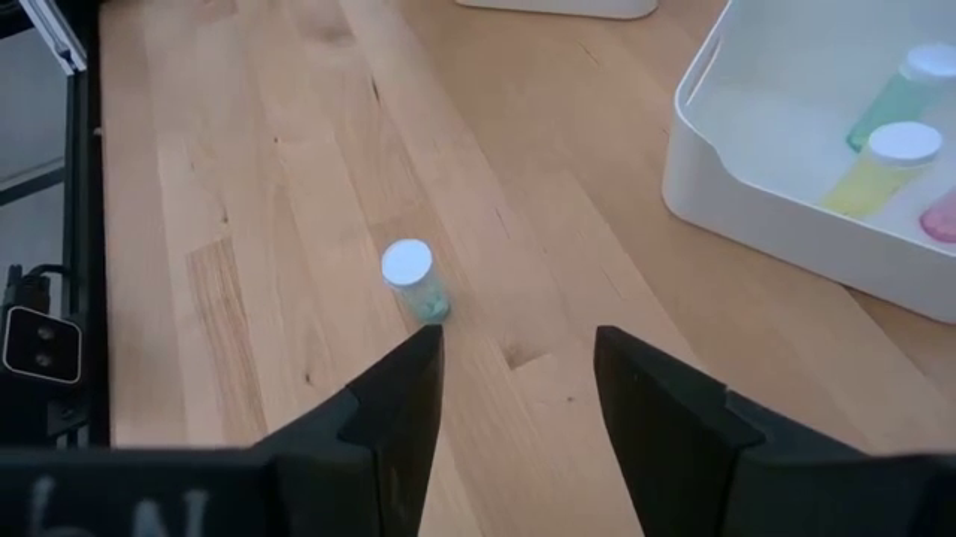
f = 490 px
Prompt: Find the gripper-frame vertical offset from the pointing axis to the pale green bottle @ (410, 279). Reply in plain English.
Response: In the gripper's frame, the vertical correction needed to align with the pale green bottle @ (410, 279) is 1.3 in down.

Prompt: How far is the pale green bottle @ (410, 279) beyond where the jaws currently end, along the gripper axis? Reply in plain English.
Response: To be level with the pale green bottle @ (410, 279), the gripper must still advance 5.0 in.

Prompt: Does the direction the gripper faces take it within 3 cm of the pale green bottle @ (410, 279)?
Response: No

